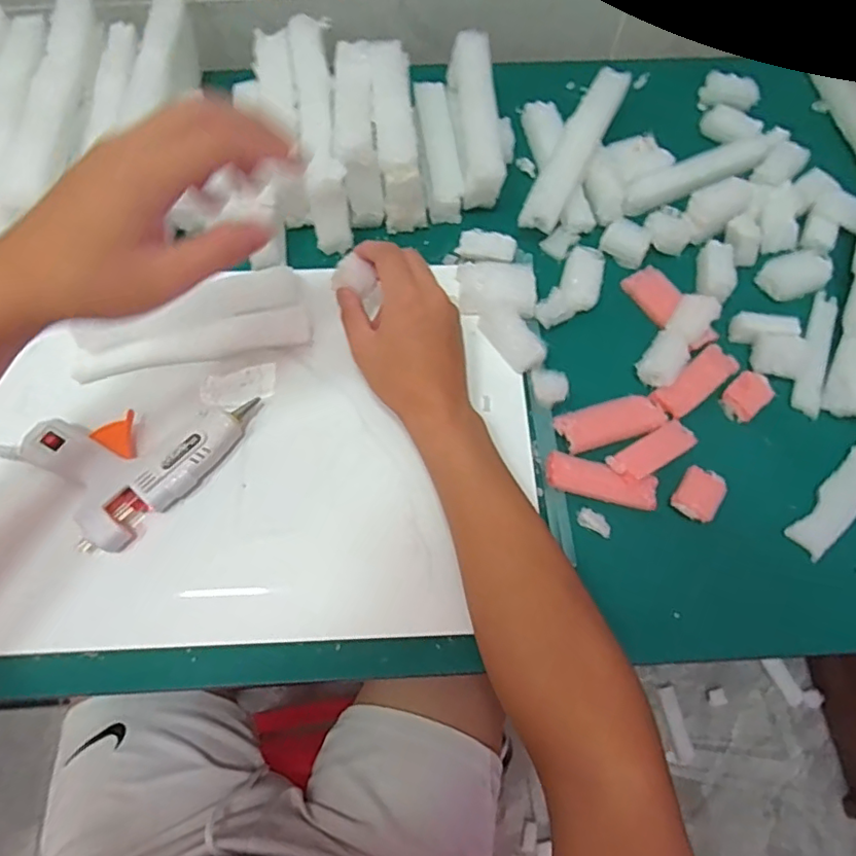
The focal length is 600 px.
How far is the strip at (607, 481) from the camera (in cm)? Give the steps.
Edge pixels: (545, 467), (655, 497)
Physical span ≈ 8.2 cm
Apparent span = sqrt((655 - 545)^2 + (497 - 467)^2) = 114 px
Depth = focal length * physical span / apparent span = 600 * 8.2 / 114 = 43.2 cm
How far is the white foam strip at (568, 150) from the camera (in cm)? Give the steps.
Edge pixels: (617, 71), (530, 229)
Physical span ≈ 16.1 cm
Apparent span = sqrt((617 - 530)^2 + (229 - 71)^2) = 180 px
Depth = focal length * physical span / apparent span = 600 * 16.1 / 180 = 53.7 cm
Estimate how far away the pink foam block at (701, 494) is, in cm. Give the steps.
Edge pixels: (712, 472), (686, 517)
Physical span ≈ 3.8 cm
Apparent span = sqrt((712 - 686)^2 + (517 - 472)^2) = 52 px
Depth = focal length * physical span / apparent span = 600 * 3.8 / 52 = 43.8 cm
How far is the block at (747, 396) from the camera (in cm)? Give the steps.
Edge pixels: (726, 416), (766, 378)
Physical span ≈ 4.2 cm
Apparent span = sqrt((766 - 726)^2 + (416 - 378)^2) = 55 px
Depth = focal length * physical span / apparent span = 600 * 4.2 / 55 = 45.8 cm
